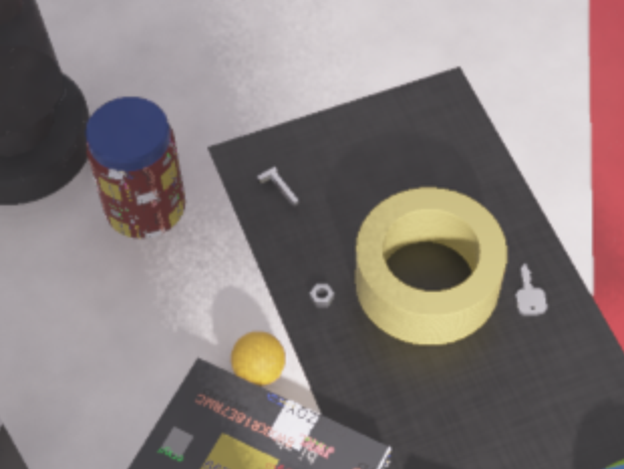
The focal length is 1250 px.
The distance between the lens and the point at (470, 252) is one hundred one centimetres.
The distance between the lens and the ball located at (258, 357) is ninety-four centimetres.
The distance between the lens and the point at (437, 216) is one hundred one centimetres.
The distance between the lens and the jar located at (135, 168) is ninety-six centimetres.
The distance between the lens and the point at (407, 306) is ninety-five centimetres.
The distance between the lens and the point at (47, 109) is ninety-nine centimetres.
